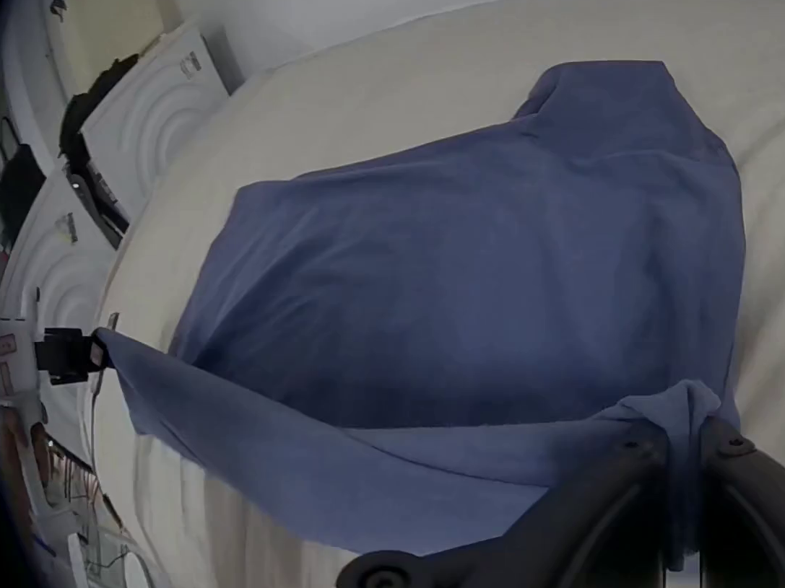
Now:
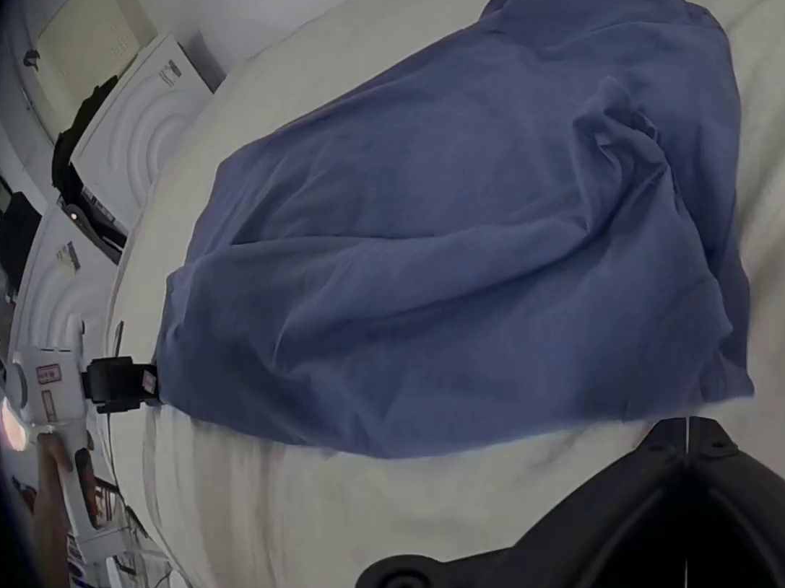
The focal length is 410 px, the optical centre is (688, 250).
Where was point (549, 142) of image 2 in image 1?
[580, 270]
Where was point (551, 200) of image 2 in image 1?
[581, 326]
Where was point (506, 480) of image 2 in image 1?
hidden
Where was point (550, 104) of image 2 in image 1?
[581, 230]
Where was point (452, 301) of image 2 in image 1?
[492, 404]
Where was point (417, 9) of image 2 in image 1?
[447, 73]
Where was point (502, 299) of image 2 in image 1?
[538, 409]
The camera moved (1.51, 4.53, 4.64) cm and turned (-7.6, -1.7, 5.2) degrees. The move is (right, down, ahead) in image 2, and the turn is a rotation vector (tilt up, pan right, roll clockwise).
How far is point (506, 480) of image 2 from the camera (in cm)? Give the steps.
Match in image 1: hidden, so can't triangulate
Depth by eye ≈ 14.7 cm
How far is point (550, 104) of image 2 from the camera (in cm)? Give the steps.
Match in image 1: (581, 230)
Lens distortion: too large to triangulate
Depth by eye ≈ 23.3 cm
